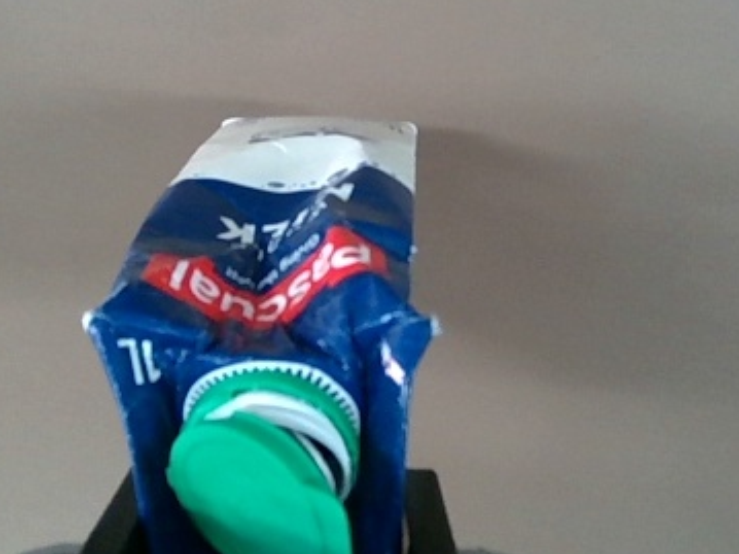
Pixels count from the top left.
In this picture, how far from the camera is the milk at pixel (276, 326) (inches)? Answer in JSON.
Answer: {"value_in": 5.3}
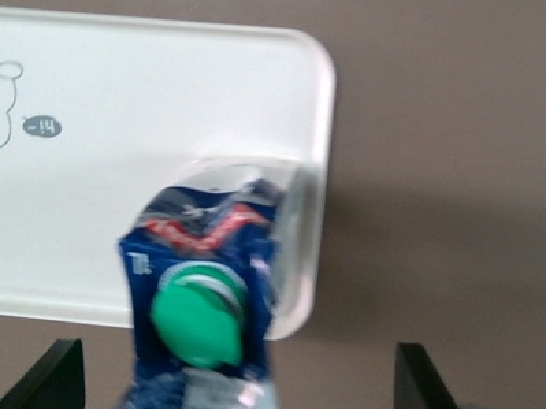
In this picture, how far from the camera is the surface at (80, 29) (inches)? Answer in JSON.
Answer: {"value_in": 14.0}
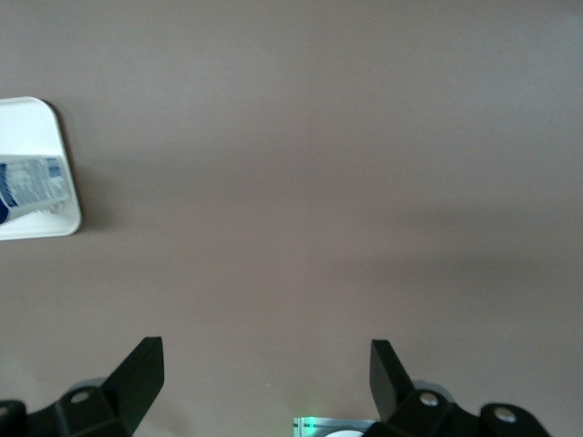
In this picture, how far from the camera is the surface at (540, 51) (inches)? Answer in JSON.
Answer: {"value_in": 19.4}
